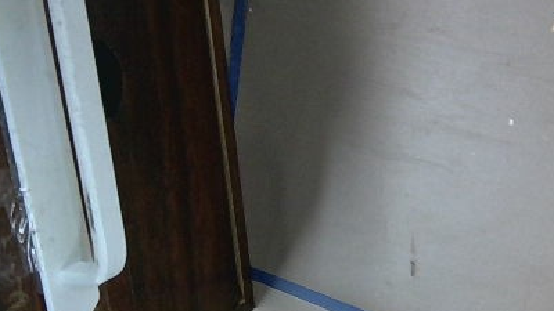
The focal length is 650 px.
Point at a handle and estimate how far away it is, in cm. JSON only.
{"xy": [74, 209], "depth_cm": 28.7}
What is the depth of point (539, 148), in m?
0.335
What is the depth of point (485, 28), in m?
0.331
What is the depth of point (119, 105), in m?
0.319
